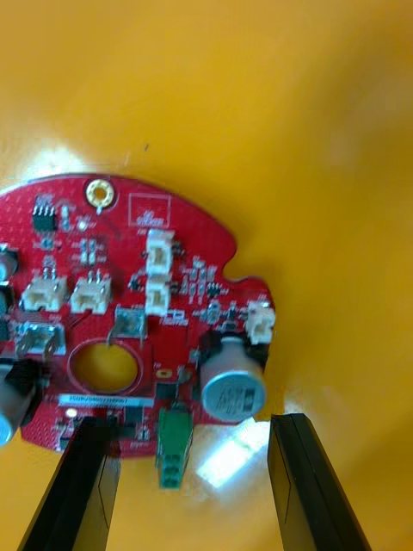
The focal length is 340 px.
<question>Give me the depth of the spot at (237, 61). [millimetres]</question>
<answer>85</answer>
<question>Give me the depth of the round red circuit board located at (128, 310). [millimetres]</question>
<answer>88</answer>
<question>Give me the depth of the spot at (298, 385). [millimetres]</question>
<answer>109</answer>
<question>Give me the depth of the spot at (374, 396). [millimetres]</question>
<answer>111</answer>
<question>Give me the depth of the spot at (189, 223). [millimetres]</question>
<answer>80</answer>
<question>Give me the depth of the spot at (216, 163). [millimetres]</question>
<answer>91</answer>
